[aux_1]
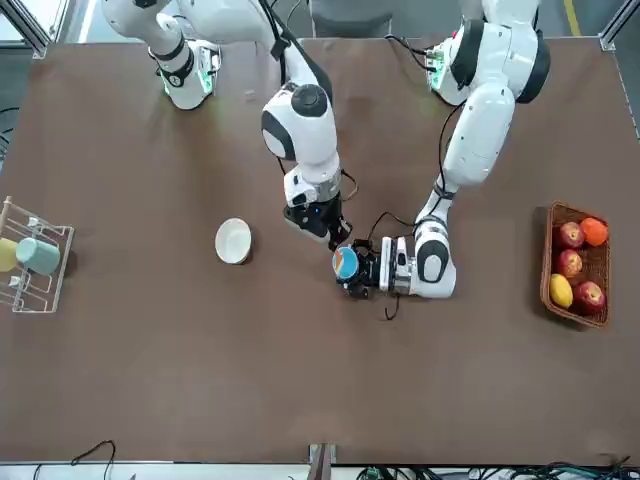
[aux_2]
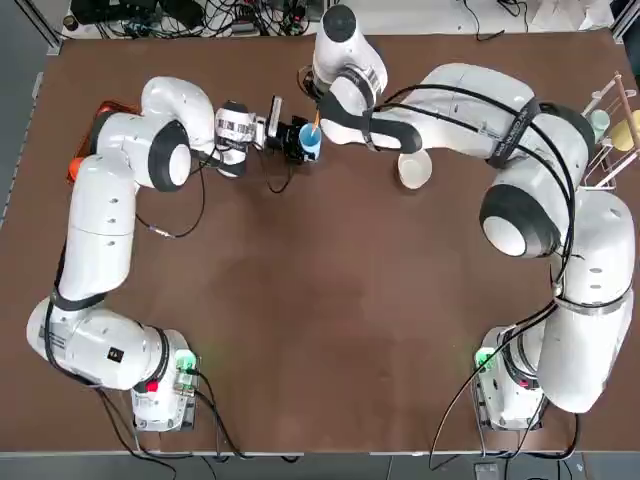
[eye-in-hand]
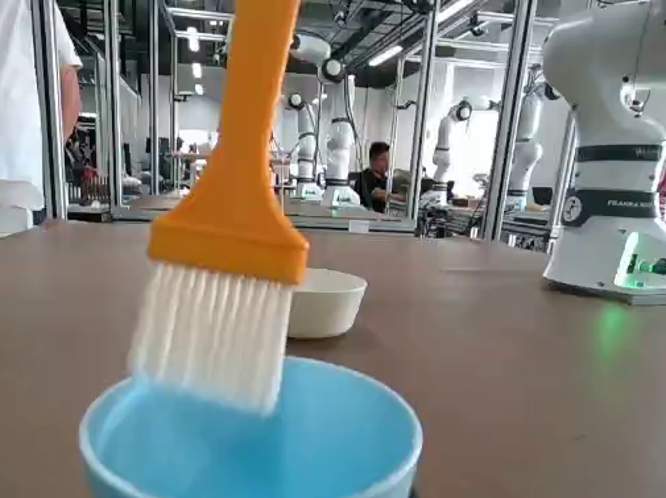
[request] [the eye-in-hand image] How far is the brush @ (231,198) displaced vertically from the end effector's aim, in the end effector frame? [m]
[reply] 0.08 m up
